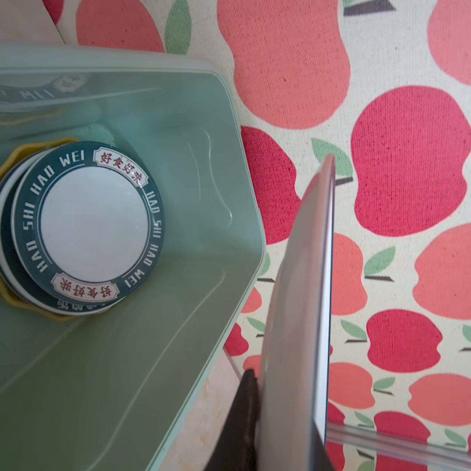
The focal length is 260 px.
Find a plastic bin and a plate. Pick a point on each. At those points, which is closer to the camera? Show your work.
Plastic bin: pixel (24, 391), depth ≈ 25.5 cm
Plate: pixel (87, 219), depth ≈ 30.1 cm
Compare the depths: 25.5 < 30.1
Closer to the camera: plastic bin
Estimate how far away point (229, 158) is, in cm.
34.9
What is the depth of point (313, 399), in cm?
6.7
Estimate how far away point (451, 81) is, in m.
0.27
